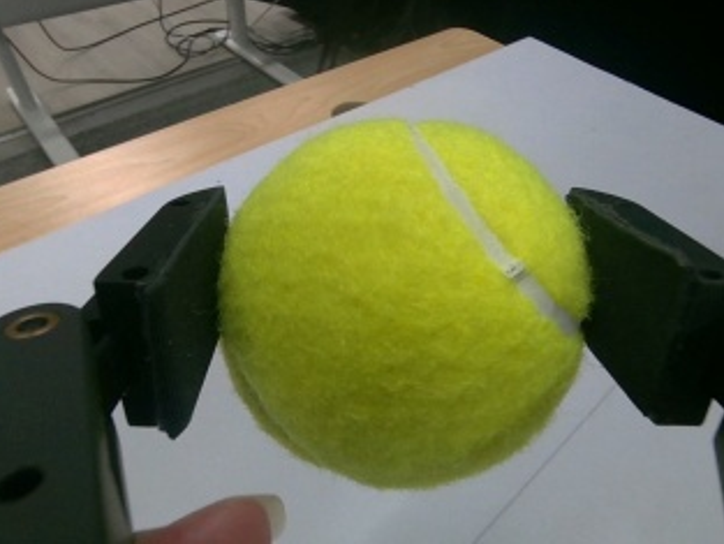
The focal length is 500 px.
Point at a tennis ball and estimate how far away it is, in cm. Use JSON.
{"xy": [399, 302], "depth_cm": 5.8}
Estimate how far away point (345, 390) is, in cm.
6.2
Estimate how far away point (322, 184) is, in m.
0.065
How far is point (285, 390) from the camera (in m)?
0.066
